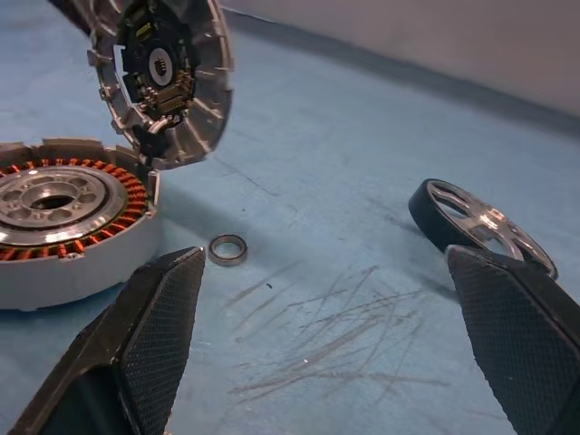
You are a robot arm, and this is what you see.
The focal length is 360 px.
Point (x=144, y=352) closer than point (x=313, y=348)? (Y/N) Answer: Y.
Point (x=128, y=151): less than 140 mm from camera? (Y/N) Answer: N.
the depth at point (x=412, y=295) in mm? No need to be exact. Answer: 190 mm.
